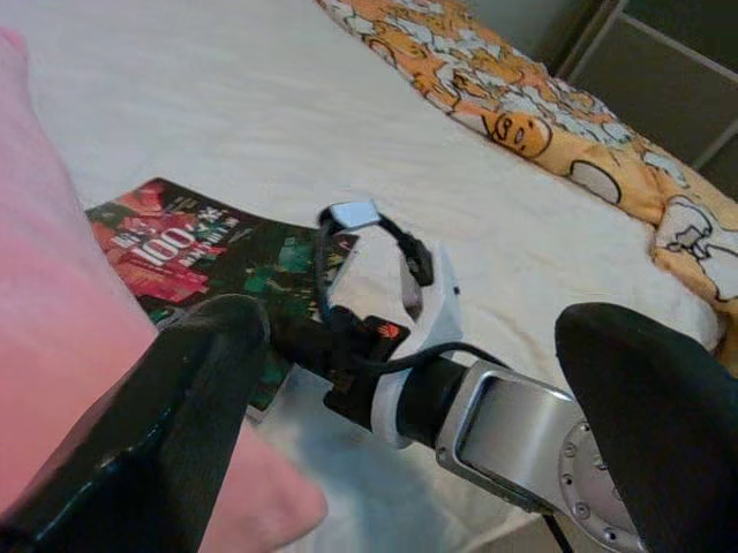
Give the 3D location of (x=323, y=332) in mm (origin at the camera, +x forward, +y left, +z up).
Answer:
(276, 29, -32)

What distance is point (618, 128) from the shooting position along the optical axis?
4.060ft

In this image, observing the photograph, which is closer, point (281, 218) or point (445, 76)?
point (281, 218)

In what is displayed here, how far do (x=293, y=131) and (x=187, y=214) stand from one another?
0.233 metres

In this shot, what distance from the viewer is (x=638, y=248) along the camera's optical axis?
749 millimetres

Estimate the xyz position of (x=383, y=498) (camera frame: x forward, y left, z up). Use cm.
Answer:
(28.5, -0.7, -13.3)

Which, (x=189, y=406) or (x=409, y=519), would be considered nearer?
(x=189, y=406)

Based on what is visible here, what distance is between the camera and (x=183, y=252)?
0.335 meters

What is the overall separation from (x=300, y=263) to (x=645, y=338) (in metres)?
0.302

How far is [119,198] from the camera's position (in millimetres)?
353

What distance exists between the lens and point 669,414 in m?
0.069

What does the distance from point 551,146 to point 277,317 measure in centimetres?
66.6

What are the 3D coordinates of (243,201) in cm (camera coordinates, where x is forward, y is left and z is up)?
(42.0, 11.4, 6.9)

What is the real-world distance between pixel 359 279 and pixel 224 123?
0.247 metres

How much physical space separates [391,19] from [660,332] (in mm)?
1186

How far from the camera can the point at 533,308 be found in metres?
0.503

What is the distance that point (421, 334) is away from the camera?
0.248 metres

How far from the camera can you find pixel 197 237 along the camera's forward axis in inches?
13.83

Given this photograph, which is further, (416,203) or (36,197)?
(416,203)

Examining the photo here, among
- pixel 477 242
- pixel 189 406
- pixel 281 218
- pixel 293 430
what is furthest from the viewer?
pixel 477 242

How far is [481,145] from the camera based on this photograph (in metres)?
0.785

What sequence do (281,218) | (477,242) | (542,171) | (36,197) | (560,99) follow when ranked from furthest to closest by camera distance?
1. (560,99)
2. (542,171)
3. (477,242)
4. (281,218)
5. (36,197)

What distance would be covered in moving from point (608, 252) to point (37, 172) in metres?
0.692
